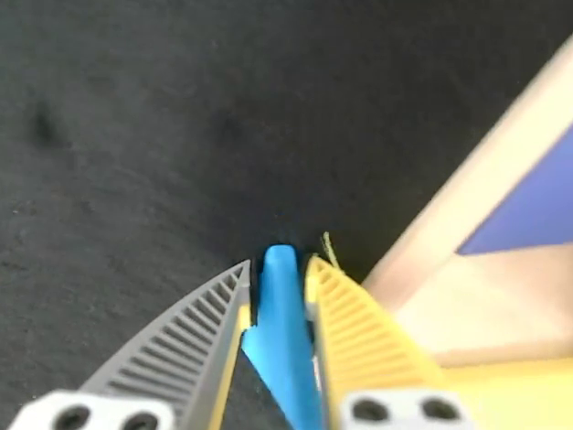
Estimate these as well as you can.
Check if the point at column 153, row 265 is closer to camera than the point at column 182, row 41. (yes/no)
no
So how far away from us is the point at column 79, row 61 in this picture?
9.6 cm
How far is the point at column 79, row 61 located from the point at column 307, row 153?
6.0 cm
